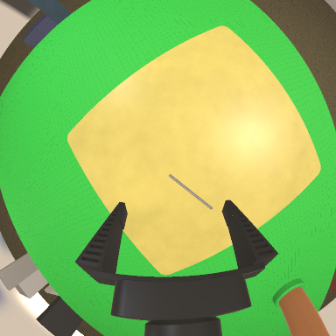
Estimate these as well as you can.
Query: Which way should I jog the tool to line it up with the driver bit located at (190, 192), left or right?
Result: right
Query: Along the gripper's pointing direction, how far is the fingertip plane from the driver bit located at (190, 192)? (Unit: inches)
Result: about 1.9 in
